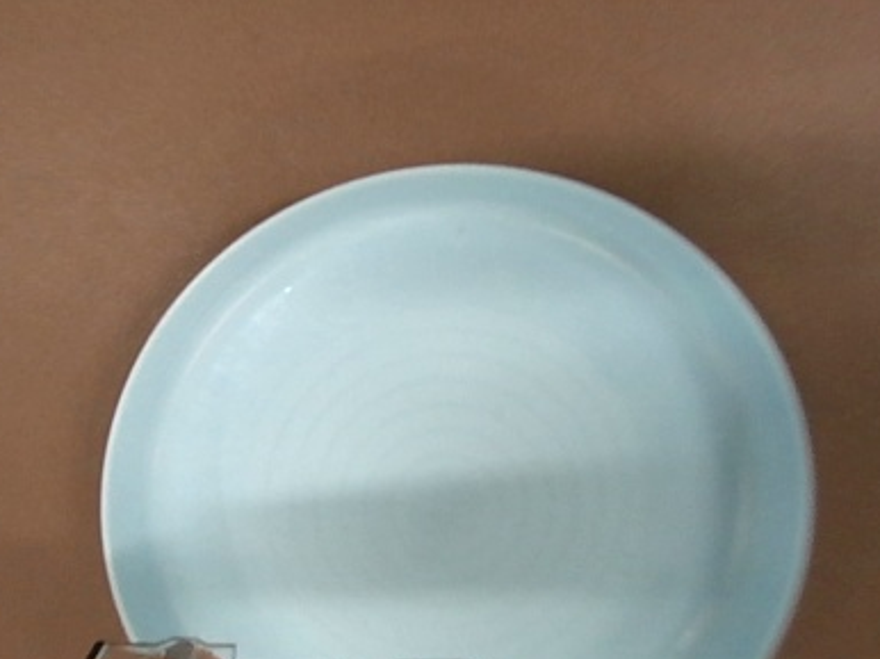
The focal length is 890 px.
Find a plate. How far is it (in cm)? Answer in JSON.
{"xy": [463, 416], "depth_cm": 23.9}
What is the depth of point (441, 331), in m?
0.234
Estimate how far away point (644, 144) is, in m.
0.229
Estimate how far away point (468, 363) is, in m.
0.236
